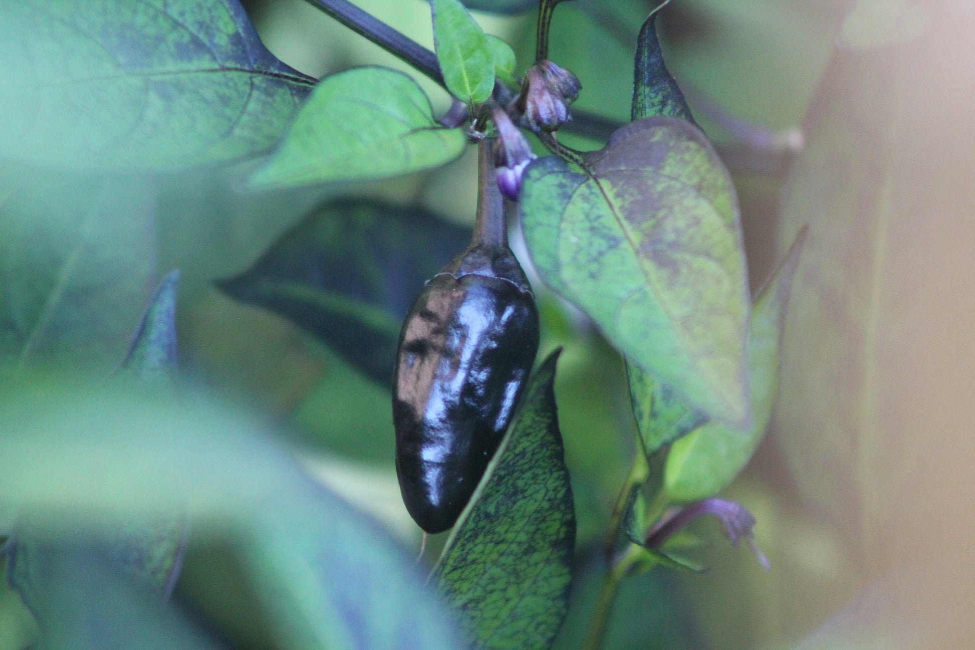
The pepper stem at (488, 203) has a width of 0.3 centimeters.
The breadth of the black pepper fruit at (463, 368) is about 1.4 centimeters.
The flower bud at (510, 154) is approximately 0.4 centimeters in width.
